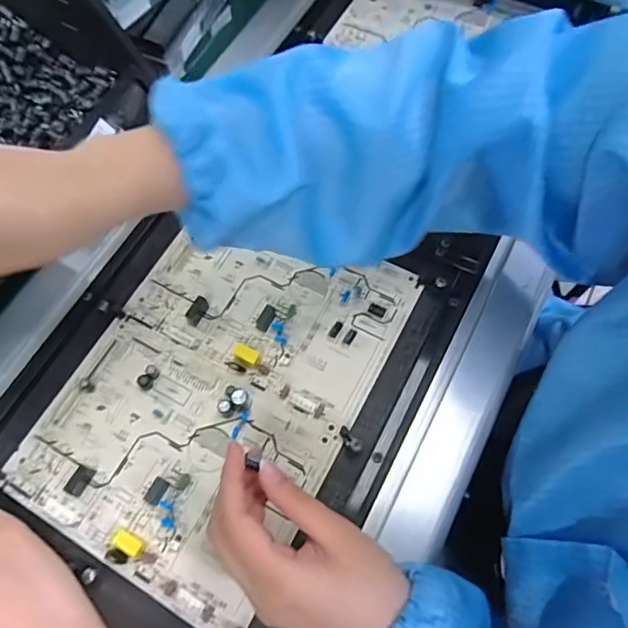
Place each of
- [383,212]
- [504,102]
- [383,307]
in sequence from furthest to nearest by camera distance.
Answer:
[383,307]
[383,212]
[504,102]

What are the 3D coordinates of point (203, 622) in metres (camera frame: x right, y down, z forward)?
(-0.069, 0.191, 0.311)

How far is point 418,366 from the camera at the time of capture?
0.380 m

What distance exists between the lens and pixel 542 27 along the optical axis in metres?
0.275

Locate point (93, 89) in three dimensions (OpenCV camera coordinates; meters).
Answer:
(-0.188, -0.191, 0.424)

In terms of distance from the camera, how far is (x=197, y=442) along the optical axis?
14.11 inches

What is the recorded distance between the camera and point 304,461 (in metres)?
0.354

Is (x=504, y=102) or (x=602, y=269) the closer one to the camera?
(x=504, y=102)

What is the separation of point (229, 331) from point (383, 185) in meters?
0.168

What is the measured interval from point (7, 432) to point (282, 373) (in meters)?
0.205

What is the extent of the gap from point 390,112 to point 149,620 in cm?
33.2

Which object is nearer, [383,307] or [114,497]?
[114,497]

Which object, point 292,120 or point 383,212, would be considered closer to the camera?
point 292,120

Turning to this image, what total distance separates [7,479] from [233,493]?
0.189 metres

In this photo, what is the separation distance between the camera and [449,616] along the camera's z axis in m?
0.257

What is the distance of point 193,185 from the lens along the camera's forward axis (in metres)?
0.260

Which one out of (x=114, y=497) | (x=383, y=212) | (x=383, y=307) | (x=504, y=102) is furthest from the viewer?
(x=383, y=307)

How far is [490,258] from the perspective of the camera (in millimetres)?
399

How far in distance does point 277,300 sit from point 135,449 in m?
0.153

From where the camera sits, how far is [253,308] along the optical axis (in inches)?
15.79

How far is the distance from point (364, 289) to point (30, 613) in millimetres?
296

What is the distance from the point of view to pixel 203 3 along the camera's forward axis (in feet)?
1.573

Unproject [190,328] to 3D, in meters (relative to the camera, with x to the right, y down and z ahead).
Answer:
(-0.097, 0.011, 0.393)
